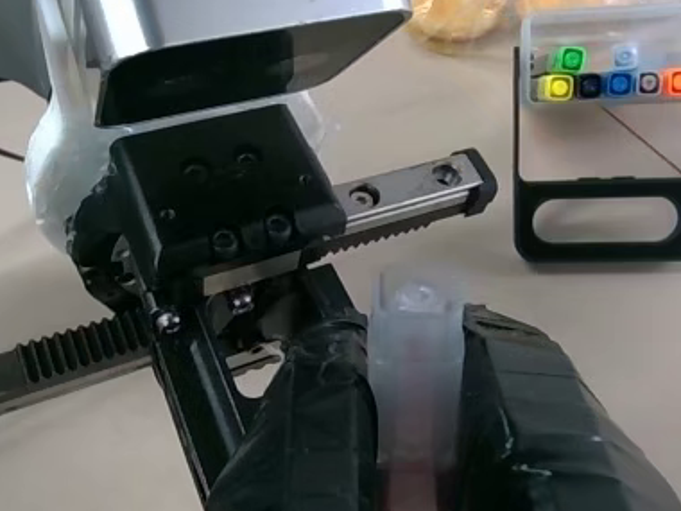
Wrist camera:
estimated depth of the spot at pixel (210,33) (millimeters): 85
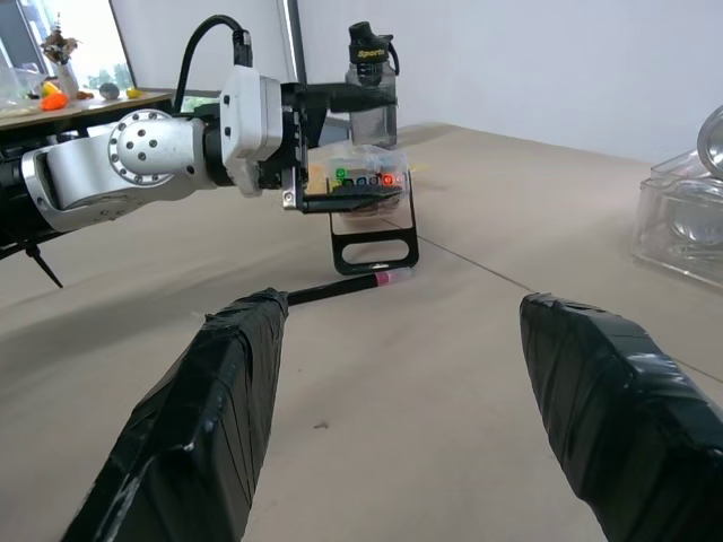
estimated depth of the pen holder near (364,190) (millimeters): 355
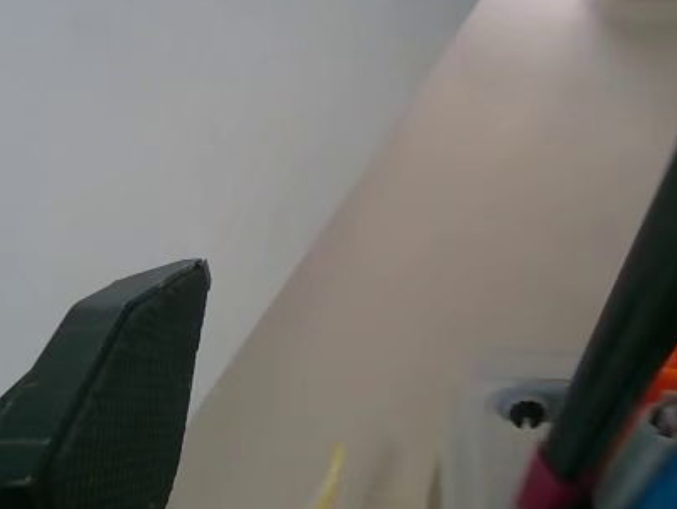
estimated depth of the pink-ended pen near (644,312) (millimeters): 77
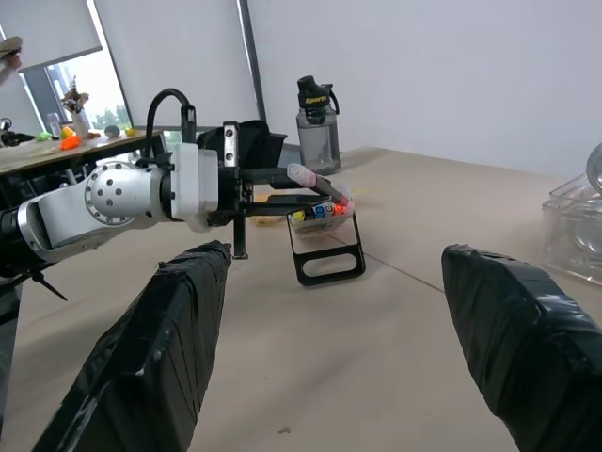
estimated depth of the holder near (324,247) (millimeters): 411
